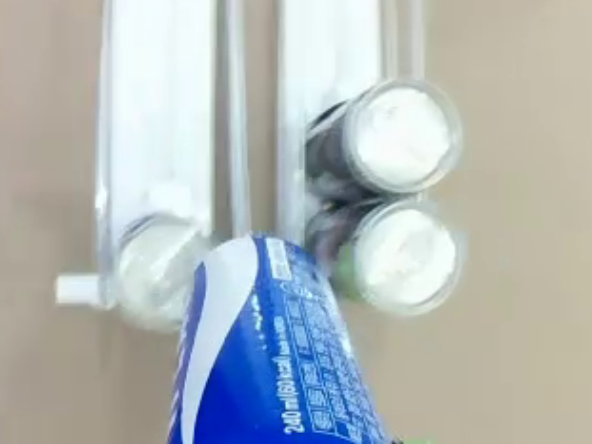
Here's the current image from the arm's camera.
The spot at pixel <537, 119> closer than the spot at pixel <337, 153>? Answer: no
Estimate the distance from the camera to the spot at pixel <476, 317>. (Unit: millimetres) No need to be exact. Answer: 494 mm
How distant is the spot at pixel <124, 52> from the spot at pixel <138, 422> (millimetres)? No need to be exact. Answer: 249 mm
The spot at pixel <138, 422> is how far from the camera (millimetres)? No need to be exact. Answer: 449 mm
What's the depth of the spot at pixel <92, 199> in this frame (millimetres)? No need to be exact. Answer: 440 mm
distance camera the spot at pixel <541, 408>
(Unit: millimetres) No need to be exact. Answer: 506 mm
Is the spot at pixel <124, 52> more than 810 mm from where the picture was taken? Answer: no
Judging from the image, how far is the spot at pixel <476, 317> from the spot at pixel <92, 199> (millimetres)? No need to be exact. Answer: 285 mm
